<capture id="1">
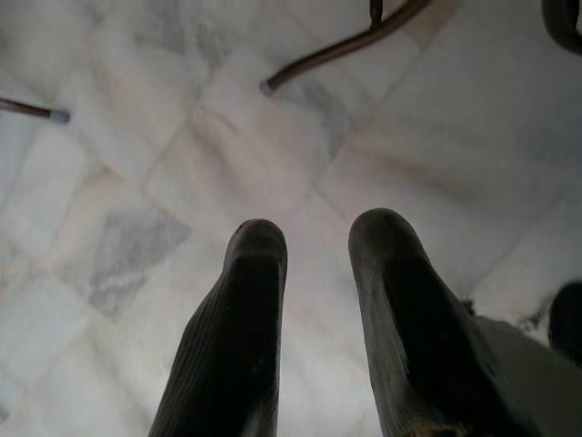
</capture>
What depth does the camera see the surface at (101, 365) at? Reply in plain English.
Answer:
About 71.9 cm.
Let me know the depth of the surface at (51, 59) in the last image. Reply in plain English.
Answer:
About 79.1 cm from the camera.
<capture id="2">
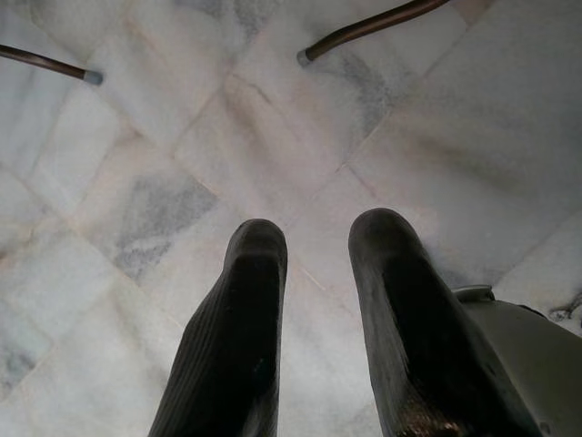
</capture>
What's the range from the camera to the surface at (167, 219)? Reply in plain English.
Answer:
About 70.9 cm.
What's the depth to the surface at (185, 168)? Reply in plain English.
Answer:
That's 69.7 cm.
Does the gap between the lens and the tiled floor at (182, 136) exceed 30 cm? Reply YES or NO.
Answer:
YES
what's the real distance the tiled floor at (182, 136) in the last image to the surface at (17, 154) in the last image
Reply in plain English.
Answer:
roughly 40.4 cm
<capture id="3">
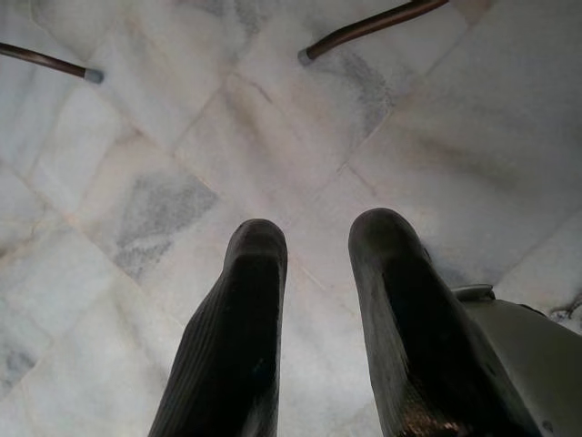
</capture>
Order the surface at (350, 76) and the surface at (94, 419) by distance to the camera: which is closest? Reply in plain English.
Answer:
The surface at (350, 76) is the nearer one.
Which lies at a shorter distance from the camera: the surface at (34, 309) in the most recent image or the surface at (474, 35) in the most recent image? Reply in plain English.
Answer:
the surface at (474, 35) in the most recent image
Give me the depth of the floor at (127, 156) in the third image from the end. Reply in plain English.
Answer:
Its depth is about 71.2 cm.
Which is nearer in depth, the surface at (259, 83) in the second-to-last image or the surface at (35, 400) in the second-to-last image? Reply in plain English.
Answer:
The surface at (259, 83) in the second-to-last image, by the look of it.
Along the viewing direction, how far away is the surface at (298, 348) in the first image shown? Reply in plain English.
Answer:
Estimated at 63.9 cm.
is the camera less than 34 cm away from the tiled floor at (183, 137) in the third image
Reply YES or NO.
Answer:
NO
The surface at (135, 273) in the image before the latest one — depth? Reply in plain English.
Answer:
Looks like 72.8 cm.
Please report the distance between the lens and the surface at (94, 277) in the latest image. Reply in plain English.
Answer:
I'd say 75.1 cm.
